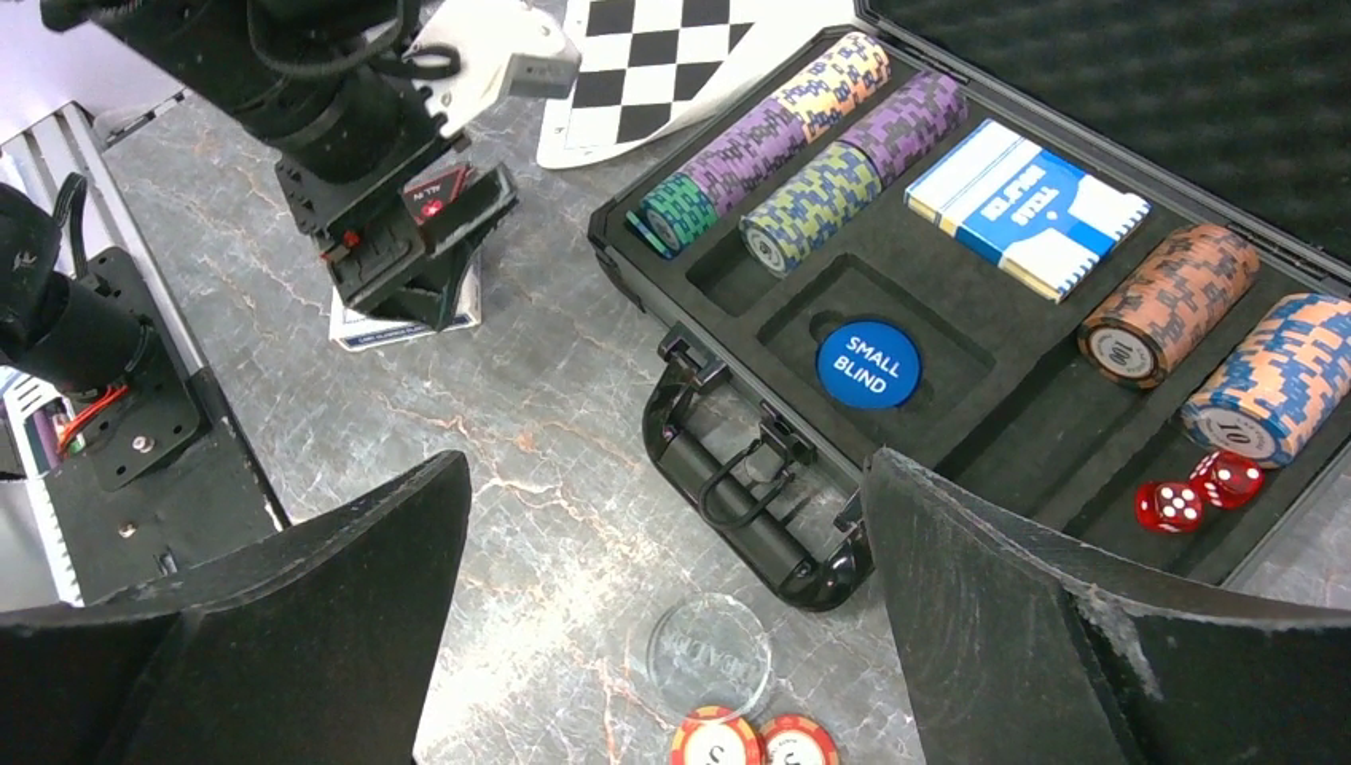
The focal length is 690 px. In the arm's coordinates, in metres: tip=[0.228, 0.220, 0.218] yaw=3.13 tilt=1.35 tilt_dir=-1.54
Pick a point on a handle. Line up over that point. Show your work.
Handle: at (813, 585)
Where the gripper would land: (739, 606)
Error right in the image ≈ 0.035 m
Error up in the image ≈ 0.005 m
Image right, in the arm's axes = (cos(yaw), sin(yaw)) = (cos(3.13), sin(3.13)) = (-1.000, 0.012)
Image up, in the arm's axes = (-sin(yaw), cos(yaw)) = (-0.012, -1.000)
Move = error right × image right + error up × image up = 0.035 × (-1.000, 0.012) + 0.005 × (-0.012, -1.000) = (-0.035, -0.005) m
New position = tip + move = (0.228, 0.220) + (-0.035, -0.005) = (0.193, 0.215) m
Length of the move = √((-0.035)² + (-0.005)²) = 0.035 m
Lined up before moving (within 0.02 m)? 0.035 ≥ 0.02, so no
